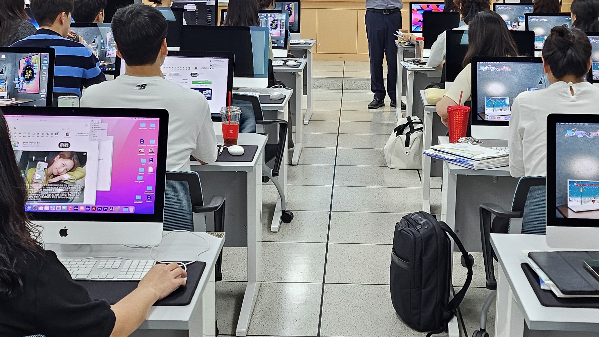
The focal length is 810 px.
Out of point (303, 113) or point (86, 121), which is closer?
point (86, 121)

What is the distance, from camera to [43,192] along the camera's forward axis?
2.27 m

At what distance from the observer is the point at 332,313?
11.8ft

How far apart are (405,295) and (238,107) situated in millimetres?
1623

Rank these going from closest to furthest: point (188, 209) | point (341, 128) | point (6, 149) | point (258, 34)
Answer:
point (6, 149), point (188, 209), point (258, 34), point (341, 128)

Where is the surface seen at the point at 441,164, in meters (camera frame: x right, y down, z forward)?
(0.86, -0.02, 4.86)

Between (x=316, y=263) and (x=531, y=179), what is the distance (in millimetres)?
1534

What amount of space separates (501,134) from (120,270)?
2.33 meters

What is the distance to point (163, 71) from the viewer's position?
4161 mm

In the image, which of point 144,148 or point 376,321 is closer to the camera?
point 144,148

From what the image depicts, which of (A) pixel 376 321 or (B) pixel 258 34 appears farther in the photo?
(B) pixel 258 34

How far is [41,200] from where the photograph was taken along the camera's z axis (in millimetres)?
2276

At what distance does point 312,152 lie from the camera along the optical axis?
6581 mm

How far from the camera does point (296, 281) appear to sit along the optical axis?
3971 millimetres

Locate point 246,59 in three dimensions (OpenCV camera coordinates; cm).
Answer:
(-35, -71, 527)

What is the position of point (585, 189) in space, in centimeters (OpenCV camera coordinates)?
(83, 6, 233)

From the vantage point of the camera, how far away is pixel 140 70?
10.4 feet

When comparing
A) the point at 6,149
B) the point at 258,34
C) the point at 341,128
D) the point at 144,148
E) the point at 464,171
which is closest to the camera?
the point at 6,149

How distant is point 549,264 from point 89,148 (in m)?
1.31

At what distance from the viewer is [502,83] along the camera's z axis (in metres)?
3.96

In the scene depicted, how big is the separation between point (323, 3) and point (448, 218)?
8.78 meters

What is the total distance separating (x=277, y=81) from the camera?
238 inches

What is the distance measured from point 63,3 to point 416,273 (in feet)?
8.32
